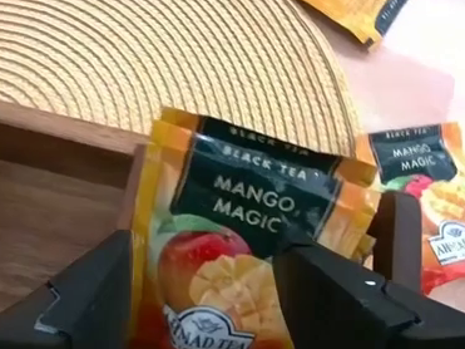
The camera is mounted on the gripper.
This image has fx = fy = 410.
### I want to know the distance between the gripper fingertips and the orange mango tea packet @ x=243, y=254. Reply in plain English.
Estimated at 1.3cm.

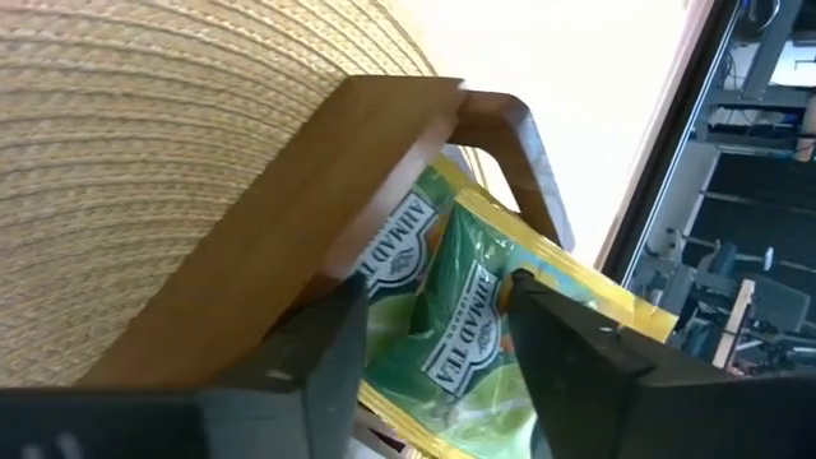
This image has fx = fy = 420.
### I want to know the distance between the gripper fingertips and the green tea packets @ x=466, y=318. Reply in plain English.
Estimated at 0.7cm.

